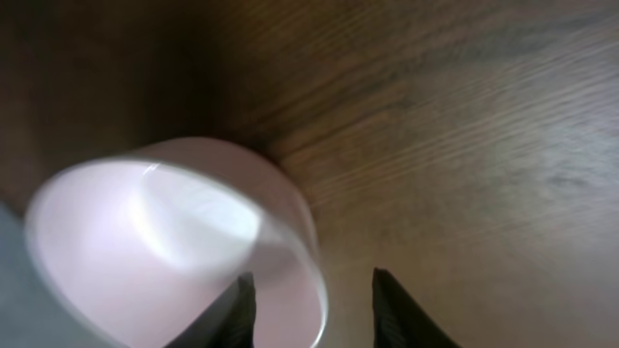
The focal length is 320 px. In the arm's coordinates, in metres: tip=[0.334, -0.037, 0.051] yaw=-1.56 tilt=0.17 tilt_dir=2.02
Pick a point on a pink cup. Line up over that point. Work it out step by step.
Pink cup: pixel (158, 220)
Where the gripper would land: (326, 187)
Offset right in the picture ≈ -0.085 m
Offset up in the picture ≈ -0.023 m
Picture right, in the arm's axes = (cos(yaw), sin(yaw)) = (cos(-1.56), sin(-1.56)) = (0.011, -1.000)
Picture up, in the arm's axes = (-sin(yaw), cos(yaw)) = (1.000, 0.011)
Move = offset right · picture right + offset up · picture up = -0.085 · (0.011, -1.000) + (-0.023) · (1.000, 0.011) = (-0.024, 0.085) m
Goal = tip + move = (0.334, -0.037) + (-0.024, 0.085) = (0.310, 0.048) m
Distance to move = √((-0.024)² + 0.085²) = 0.088 m
Lined up before moving (within 0.02 m)? 0.088 ≥ 0.02, so no
